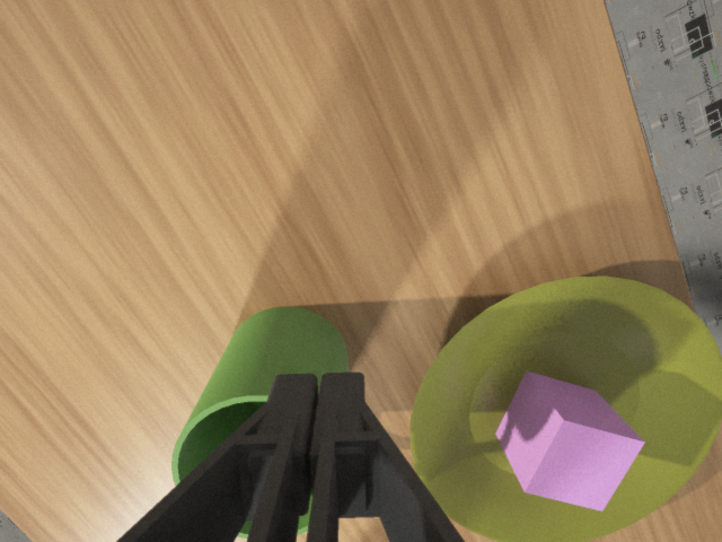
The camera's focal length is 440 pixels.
lens-to-cube at pixel column 566, row 442 distance (mm): 269
depth reading for the point at column 656, row 134 (mm): 1176
range to the plate at pixel column 587, row 350 (mm): 315
measured depth of the point at column 119, row 221 (mm): 278
distance from camera to the point at column 572, row 264 (mm): 299
